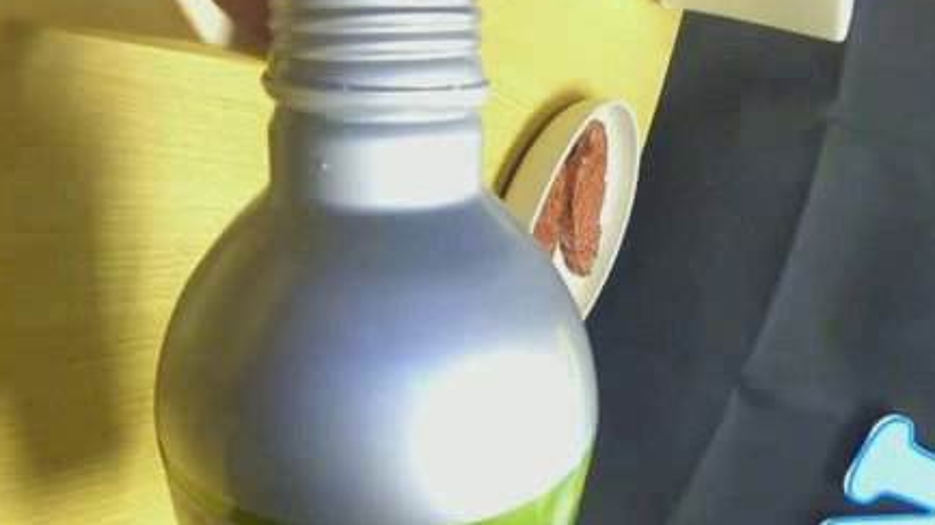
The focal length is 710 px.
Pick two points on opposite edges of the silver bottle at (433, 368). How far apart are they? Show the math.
Real size ≈ 5.9 cm
Edge pixels: (160, 443), (581, 328)
Size in pixels = √((581 − 160)² + (443 − 328)²) = 436 px
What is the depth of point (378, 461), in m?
0.079
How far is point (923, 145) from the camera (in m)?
0.531
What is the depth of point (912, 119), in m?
0.535
